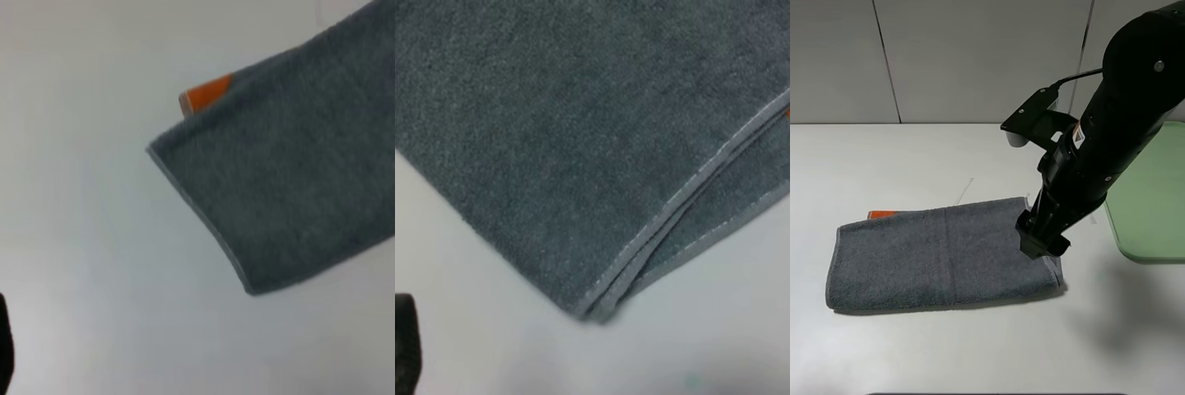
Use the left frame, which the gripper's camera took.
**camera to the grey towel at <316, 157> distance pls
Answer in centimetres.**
36.2 cm

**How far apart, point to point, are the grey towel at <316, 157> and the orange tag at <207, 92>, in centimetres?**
9.4 cm

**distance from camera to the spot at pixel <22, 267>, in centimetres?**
33.3 cm

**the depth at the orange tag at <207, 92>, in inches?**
14.8 in

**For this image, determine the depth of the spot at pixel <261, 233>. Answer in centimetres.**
35.4 cm

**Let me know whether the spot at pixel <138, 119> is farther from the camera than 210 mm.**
yes

